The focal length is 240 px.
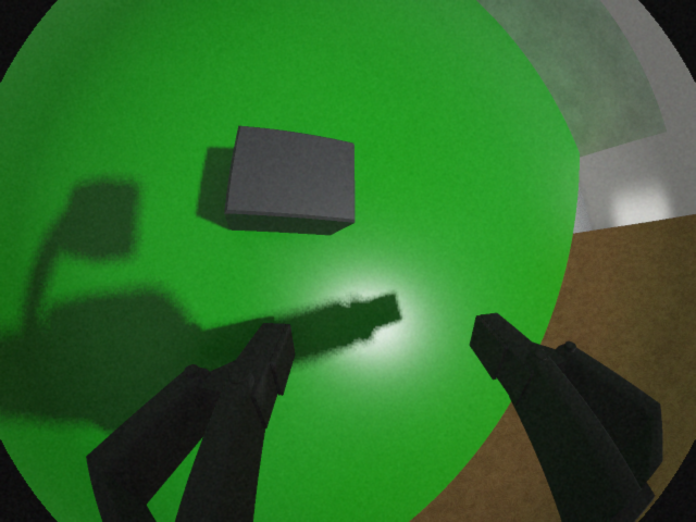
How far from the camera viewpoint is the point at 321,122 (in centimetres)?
10.6

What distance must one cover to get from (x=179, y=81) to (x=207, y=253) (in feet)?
0.30

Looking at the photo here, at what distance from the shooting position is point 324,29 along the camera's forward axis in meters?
0.11

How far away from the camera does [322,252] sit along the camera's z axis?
0.10 meters

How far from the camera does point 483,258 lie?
5.75 inches

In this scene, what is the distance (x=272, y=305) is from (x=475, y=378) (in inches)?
5.60

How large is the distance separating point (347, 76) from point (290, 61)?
35 millimetres

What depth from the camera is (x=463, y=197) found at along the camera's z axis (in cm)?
14.2

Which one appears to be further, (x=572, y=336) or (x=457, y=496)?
(x=572, y=336)

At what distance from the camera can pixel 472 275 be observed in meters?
0.14

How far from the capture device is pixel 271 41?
97 millimetres

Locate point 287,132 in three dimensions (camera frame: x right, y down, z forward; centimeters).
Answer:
(-2.0, -4.3, 7.2)

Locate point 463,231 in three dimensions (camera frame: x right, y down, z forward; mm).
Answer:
(72, -19, 139)

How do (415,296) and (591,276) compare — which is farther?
(591,276)

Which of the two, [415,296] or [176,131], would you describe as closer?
[176,131]

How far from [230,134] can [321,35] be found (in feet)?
0.33

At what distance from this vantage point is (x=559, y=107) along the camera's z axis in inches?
15.37

